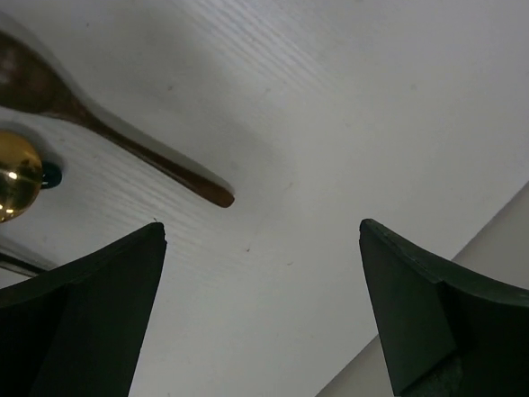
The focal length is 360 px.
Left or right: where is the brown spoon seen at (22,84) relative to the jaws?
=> left
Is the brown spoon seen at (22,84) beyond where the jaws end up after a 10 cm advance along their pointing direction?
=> no
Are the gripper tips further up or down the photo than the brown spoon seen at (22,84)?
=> down
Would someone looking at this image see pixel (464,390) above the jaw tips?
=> no
